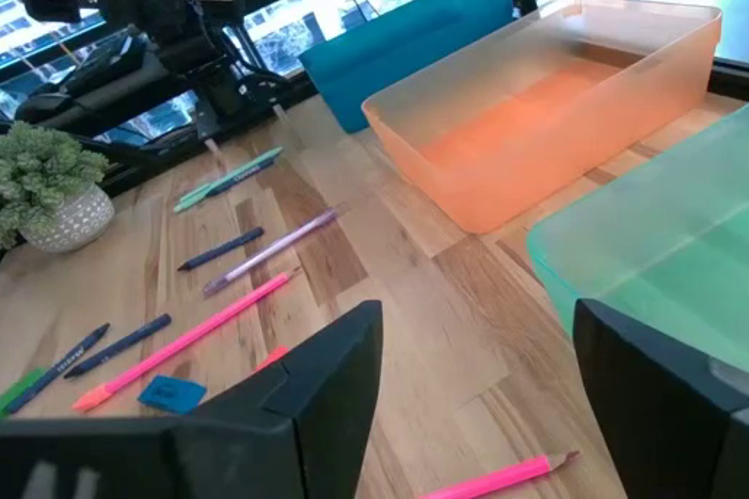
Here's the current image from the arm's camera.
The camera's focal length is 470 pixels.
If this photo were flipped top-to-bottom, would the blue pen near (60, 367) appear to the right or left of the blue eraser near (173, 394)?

Left

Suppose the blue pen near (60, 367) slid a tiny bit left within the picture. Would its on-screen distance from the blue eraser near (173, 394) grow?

Yes

